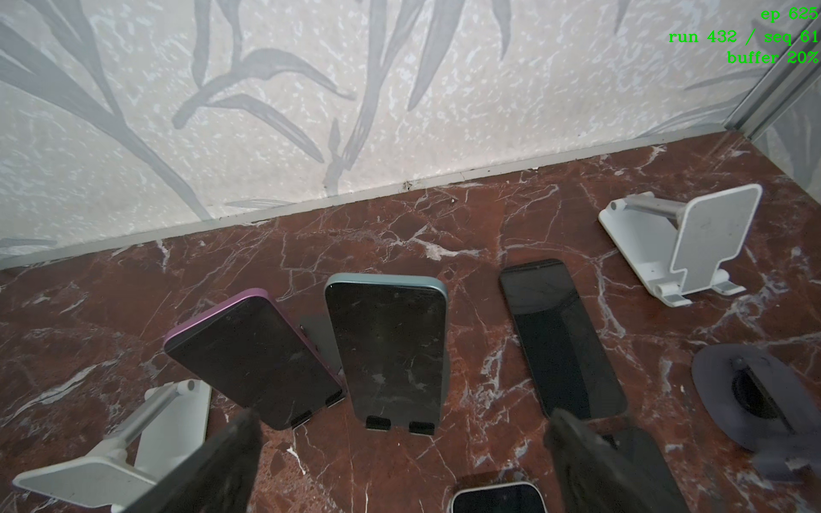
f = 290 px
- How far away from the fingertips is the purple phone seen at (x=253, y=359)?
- about 16 cm
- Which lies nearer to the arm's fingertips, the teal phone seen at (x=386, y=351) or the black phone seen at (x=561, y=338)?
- the teal phone
